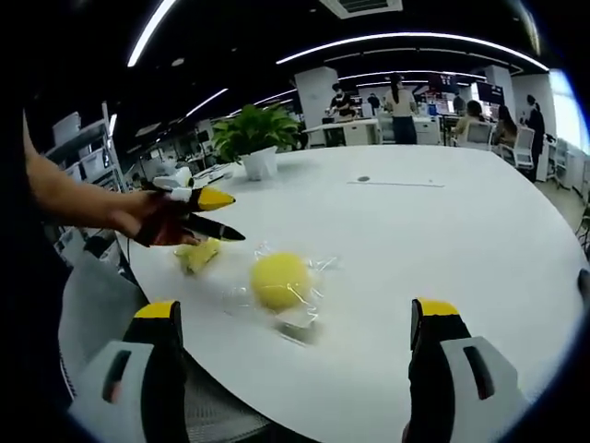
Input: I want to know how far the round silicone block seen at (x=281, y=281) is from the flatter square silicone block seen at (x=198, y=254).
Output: It comes to 21.6 centimeters.
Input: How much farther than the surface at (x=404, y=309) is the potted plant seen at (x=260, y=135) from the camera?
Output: Roughly 52.6 centimeters farther from the camera.
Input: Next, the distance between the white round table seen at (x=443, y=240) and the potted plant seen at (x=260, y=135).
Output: About 70.7 centimeters.
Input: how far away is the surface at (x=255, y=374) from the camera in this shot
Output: Around 16.1 centimeters.
